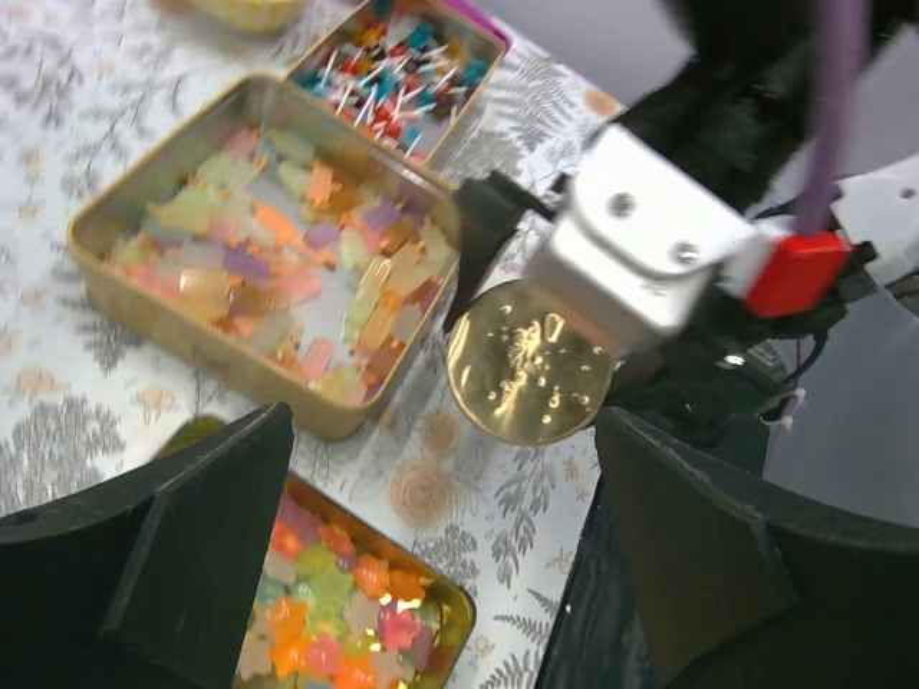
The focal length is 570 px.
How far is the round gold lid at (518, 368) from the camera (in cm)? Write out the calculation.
Physical span ≈ 8.0 cm
Edges: (460, 320), (585, 425)
Span in pixels = √((585 - 460)² + (425 - 320)²) = 163 px
Distance = focal length × physical span / span in pixels = 570 × 8.0 / 163 = 28.0 cm
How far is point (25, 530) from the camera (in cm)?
6.6
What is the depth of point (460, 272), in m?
0.261
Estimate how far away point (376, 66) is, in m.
0.471
